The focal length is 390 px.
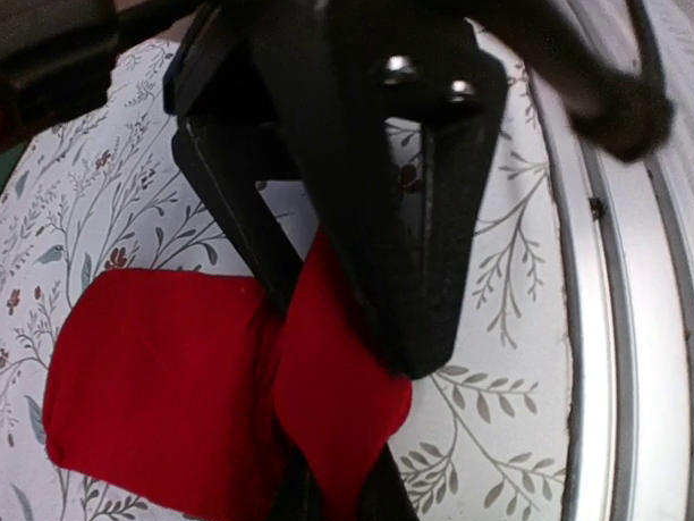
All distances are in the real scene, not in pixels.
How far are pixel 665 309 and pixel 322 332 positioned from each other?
10.8cm

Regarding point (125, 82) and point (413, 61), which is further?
point (125, 82)

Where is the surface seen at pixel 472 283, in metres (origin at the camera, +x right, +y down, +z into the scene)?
(0.039, 0.007, 0.117)

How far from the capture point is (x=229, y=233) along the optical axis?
10.2 cm

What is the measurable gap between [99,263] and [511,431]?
18.5 centimetres

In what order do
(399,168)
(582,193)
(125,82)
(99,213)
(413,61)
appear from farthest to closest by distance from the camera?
(125,82)
(99,213)
(399,168)
(582,193)
(413,61)

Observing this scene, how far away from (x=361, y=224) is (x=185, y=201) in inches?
4.92

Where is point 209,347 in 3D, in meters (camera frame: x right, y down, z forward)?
(-0.045, 0.029, 0.119)

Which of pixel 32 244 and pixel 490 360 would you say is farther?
pixel 32 244

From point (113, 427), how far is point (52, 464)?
0.053 metres

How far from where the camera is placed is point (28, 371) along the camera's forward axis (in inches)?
5.70

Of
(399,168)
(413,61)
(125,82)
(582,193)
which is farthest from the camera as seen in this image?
(125,82)

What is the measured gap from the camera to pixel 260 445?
0.102 metres

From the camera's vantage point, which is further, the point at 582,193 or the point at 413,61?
the point at 582,193

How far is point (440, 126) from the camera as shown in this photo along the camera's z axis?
0.085 meters

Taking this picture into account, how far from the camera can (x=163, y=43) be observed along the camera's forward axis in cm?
25.9

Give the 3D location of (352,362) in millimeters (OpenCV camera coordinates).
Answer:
(1, 23, 87)

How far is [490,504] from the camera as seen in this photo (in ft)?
0.285

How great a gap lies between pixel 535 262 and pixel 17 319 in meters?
0.255

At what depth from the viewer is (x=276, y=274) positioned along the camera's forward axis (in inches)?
4.04

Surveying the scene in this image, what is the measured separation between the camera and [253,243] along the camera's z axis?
0.327ft

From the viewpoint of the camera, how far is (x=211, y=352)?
118 mm

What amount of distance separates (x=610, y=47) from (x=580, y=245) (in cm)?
12.6
